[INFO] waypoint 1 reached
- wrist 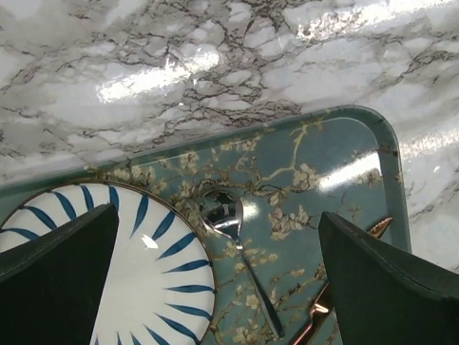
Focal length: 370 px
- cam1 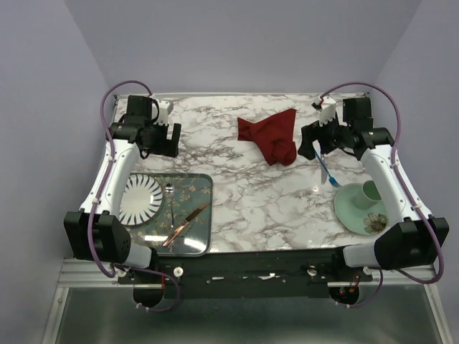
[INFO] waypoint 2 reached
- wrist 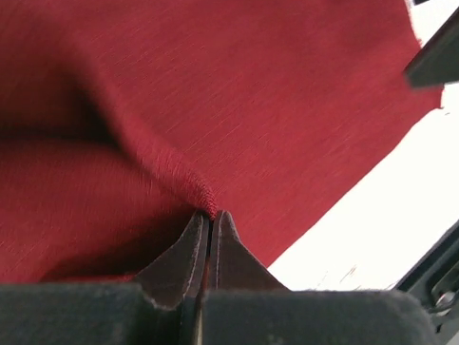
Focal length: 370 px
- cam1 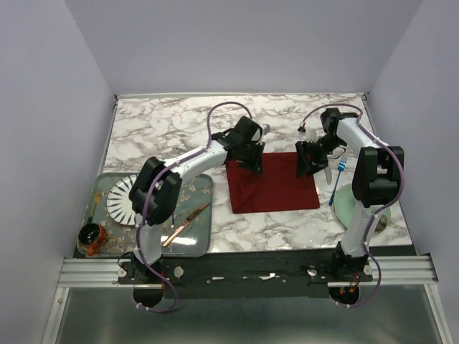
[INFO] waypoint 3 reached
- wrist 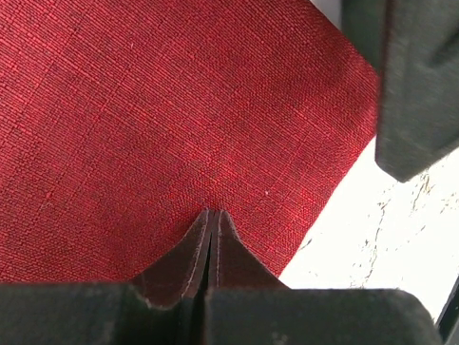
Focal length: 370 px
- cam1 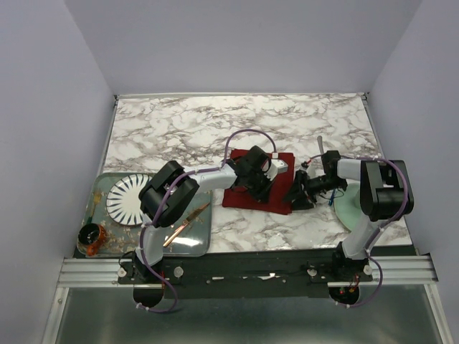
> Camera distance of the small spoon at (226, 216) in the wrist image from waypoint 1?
0.308 metres
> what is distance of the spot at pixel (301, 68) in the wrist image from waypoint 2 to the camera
0.237 metres
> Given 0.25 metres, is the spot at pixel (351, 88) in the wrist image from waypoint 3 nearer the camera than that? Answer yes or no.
yes
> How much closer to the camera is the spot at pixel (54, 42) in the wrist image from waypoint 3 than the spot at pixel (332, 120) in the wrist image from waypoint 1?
0.208 metres
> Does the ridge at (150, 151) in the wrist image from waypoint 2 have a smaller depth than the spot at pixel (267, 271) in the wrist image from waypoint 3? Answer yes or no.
no
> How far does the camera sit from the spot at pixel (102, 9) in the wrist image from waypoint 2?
0.177 metres
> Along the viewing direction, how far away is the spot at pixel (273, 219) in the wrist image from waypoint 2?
0.261 metres
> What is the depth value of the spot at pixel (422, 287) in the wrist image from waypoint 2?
0.379 metres
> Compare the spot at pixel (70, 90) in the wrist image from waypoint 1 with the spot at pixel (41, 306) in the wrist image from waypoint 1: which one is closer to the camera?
the spot at pixel (41, 306) in the wrist image from waypoint 1
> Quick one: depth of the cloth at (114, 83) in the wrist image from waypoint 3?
0.121 metres
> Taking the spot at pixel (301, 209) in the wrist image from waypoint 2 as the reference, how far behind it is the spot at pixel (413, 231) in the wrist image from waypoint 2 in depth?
0.076 metres
